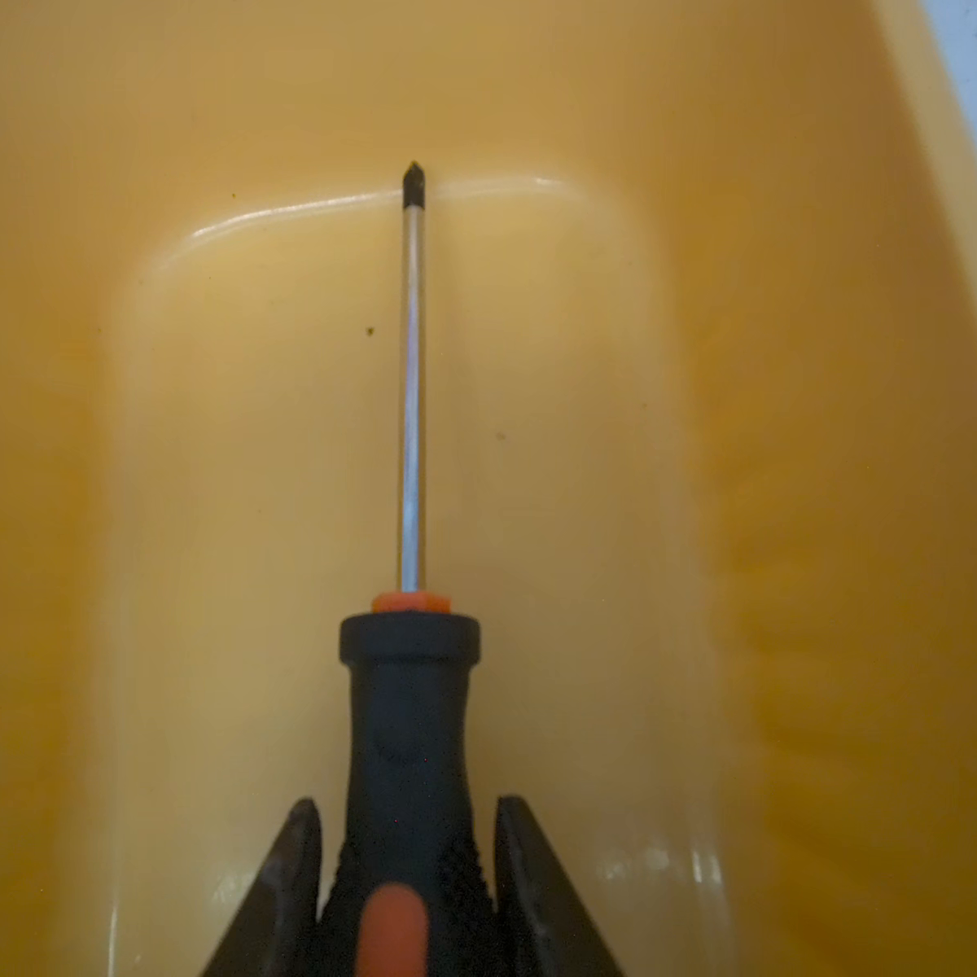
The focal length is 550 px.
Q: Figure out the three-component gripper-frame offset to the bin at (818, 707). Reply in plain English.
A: 6.8 cm right, 2.1 cm up and 0.4 cm forward, relative to the hand.
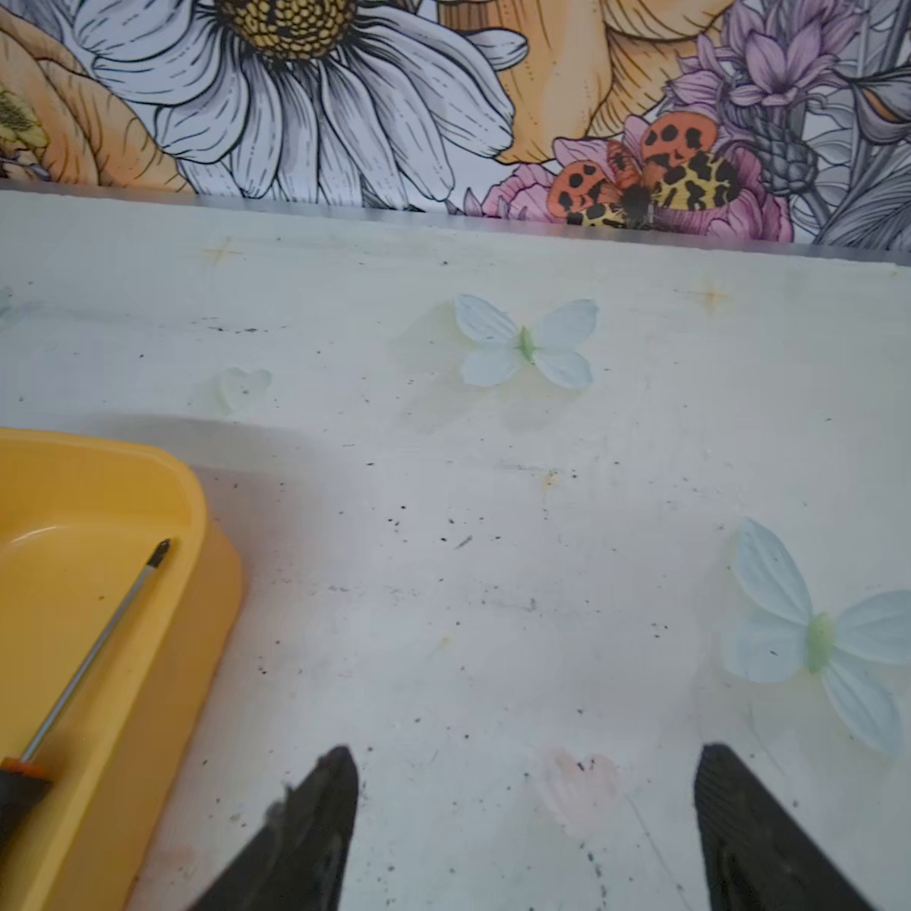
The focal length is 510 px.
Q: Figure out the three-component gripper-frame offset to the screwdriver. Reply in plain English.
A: 20.8 cm left, 10.9 cm down and 7.1 cm forward, relative to the hand.
